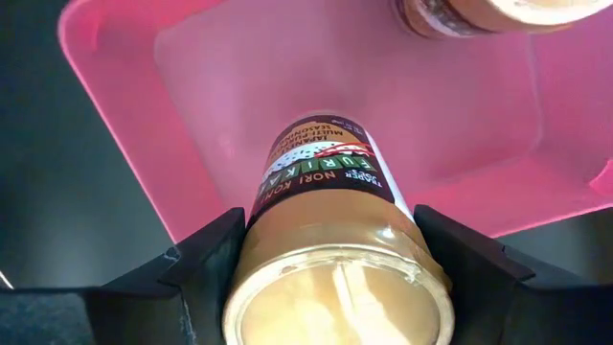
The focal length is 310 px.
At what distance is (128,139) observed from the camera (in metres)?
0.17

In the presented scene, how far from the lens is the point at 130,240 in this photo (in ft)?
0.88

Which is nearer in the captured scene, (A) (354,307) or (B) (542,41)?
(A) (354,307)

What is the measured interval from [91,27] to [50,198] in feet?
0.59

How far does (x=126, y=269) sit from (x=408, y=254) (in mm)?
288

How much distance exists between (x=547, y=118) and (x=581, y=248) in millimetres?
118

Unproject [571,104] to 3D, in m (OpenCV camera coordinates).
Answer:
(0.162, -0.039, 0.187)

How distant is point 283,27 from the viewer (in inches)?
8.03

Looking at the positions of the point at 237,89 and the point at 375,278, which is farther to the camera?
the point at 237,89

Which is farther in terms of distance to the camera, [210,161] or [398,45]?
[210,161]

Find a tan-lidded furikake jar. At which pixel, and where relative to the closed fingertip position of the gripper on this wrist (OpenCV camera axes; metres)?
(329, 235), offset (-0.005, -0.004, -0.038)

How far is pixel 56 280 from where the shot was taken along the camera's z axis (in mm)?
289

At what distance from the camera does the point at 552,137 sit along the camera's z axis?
0.21 m

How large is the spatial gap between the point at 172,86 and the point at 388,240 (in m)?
0.20

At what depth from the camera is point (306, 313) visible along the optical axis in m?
0.08

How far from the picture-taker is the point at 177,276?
6.1 cm

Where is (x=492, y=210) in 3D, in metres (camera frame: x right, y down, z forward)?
(0.114, 0.024, 0.188)

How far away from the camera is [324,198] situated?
0.08 m
